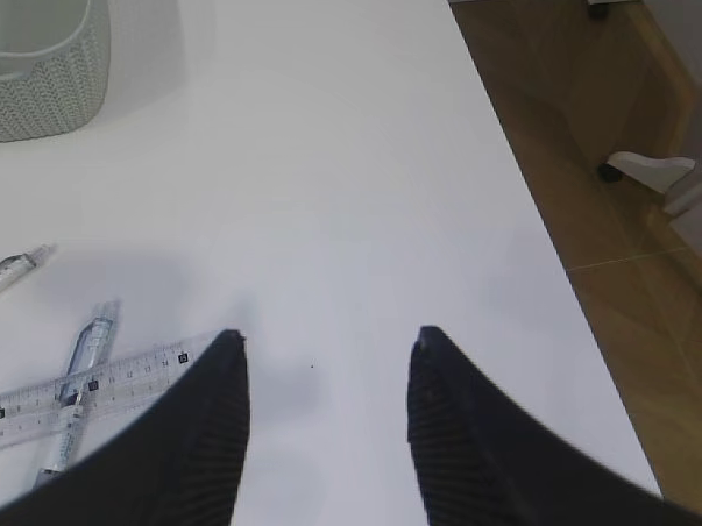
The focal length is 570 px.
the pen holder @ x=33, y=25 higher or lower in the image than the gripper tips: Higher
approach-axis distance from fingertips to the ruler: 146 millimeters
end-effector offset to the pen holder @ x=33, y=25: Left by 216 millimeters; up by 30 millimeters; forward by 368 millimeters
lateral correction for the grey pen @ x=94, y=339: Left
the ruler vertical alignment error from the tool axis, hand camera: Down by 150 millimeters
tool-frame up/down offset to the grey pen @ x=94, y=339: Down by 124 millimeters
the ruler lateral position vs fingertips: Left by 163 millimeters
